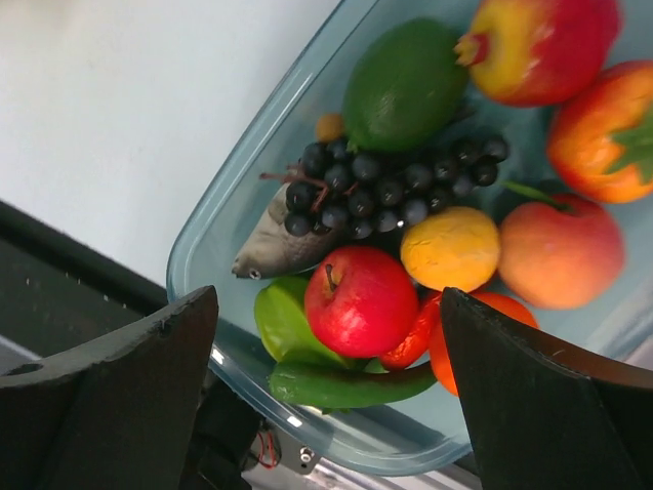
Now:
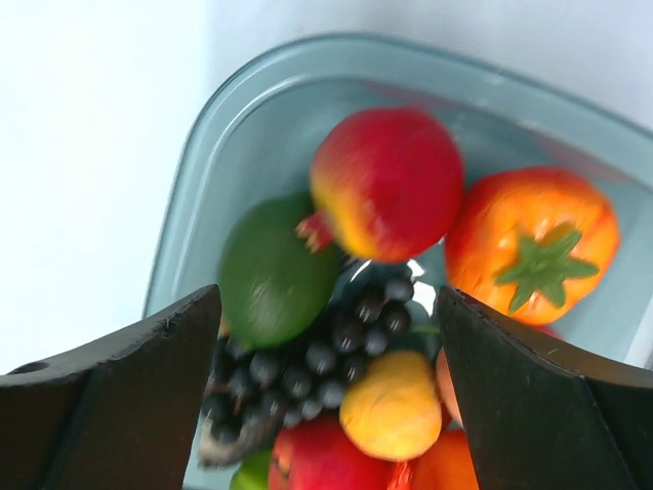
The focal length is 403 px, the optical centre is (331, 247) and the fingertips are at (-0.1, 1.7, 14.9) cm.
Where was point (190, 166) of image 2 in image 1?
out of view
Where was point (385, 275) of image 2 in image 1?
[484, 138]
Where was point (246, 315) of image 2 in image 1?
[366, 118]
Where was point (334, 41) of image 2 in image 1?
out of view
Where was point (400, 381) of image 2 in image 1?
[476, 220]
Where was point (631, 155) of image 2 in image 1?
out of view
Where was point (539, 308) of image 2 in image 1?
[630, 179]
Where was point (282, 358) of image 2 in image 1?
[386, 164]
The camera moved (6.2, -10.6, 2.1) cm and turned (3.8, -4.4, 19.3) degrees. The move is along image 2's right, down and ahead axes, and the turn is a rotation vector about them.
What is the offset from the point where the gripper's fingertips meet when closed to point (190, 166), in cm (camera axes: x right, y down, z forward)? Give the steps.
Match in image 1: out of view, so can't triangulate
Estimated depth ≈ 17.3 cm
Right of the camera = (x - centre x) × depth / focal length = (190 - 331) × 17.3 / 403 = -6.1 cm
Down from the camera = (y - centre y) × depth / focal length = (166 - 247) × 17.3 / 403 = -3.5 cm
From the fingertips = (right, down, depth) - fingertips = (-6.1, -3.5, 17.3) - (-0.1, 1.7, 14.9) = (-6.0, -5.2, 2.4) cm
Between the fingers? no
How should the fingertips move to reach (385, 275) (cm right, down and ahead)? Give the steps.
Match in image 1: (484, 138)
Lens distortion: small
Without the rotation = (484, 138) rotated by (-3.8, 4.4, -19.3) degrees = (475, 113)
Parallax in y = 113 - 275 = -162 px
Pixels from centre = 113 - 247 = -134 px
Depth = (focal length × move down - pixels from centre × move ahead) / parallax = (403 × (-10.6) - (-134) × 2.1) / (-162) = (-4271.8 - (-281.4)) / (-162) = -3990.4 / (-162) = 24.6 cm
Right of the camera = (x - centre x) × depth / focal length = (385 - 331) × 24.6 / 403 = 3.3 cm
Down from the camera = (y - centre y) × depth / focal length = (275 - 247) × 24.6 / 403 = 1.7 cm
From the fingertips = (right, down, depth) - fingertips = (3.3, 1.7, 24.6) - (-0.1, 1.7, 14.9) = (3.4, 0.0, 9.7) cm
Between the fingers? no
